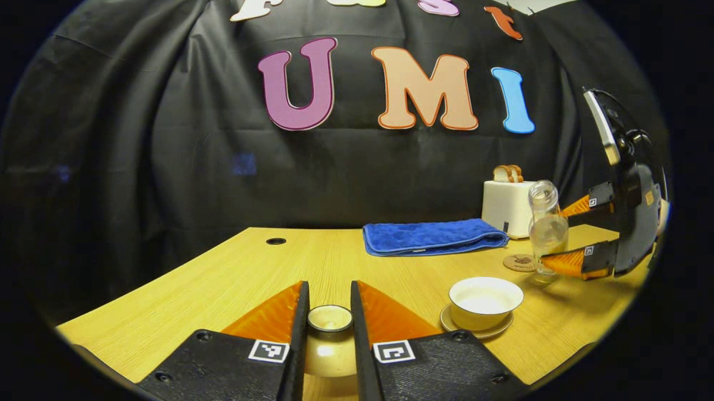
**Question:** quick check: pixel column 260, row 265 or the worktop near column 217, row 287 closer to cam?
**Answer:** worktop near column 217, row 287

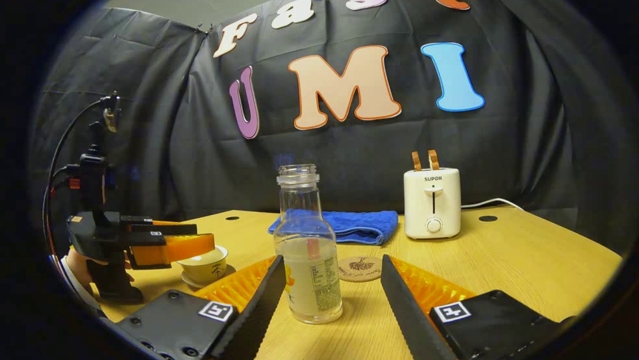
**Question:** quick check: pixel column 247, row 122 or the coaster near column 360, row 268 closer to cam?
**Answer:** coaster near column 360, row 268

